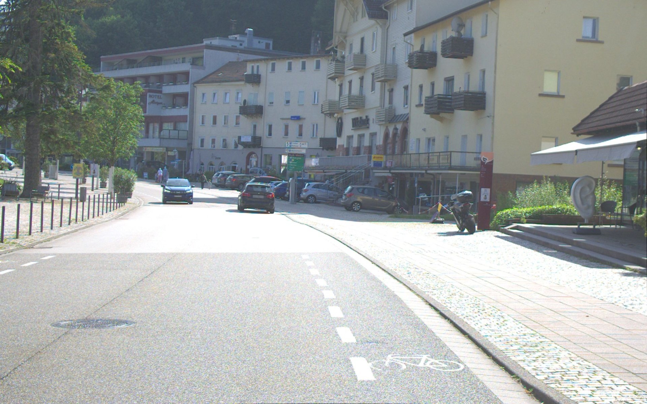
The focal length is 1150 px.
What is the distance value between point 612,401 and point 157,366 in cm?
369

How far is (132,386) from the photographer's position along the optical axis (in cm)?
860

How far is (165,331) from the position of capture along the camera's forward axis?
463 inches

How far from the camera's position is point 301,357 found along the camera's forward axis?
33.0 ft

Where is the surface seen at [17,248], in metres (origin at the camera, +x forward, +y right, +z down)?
(25.71, -6.76, 1.13)

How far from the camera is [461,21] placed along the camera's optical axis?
69.7 metres

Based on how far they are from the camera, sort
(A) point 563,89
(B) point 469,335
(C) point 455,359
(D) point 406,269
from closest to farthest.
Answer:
(C) point 455,359 → (B) point 469,335 → (D) point 406,269 → (A) point 563,89

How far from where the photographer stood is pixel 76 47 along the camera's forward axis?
56.6 metres

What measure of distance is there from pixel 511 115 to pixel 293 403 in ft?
189

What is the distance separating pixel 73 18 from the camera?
61770 millimetres

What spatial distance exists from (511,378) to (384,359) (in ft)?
4.15

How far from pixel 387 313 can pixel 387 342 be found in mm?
2172

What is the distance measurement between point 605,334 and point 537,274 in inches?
315

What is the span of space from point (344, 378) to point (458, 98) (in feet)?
207

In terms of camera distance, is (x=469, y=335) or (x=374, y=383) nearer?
(x=374, y=383)

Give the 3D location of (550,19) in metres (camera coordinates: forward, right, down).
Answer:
(64.61, 12.82, -9.94)

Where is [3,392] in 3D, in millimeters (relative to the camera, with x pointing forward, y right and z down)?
(8340, -2297, 1397)

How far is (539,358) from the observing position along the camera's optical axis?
403 inches

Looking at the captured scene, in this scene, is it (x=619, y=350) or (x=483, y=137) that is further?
(x=483, y=137)

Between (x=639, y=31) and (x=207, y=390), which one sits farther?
(x=639, y=31)

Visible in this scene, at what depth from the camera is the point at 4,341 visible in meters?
10.8

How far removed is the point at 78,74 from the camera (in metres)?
61.7

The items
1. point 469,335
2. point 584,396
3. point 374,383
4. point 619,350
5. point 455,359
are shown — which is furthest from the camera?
point 469,335
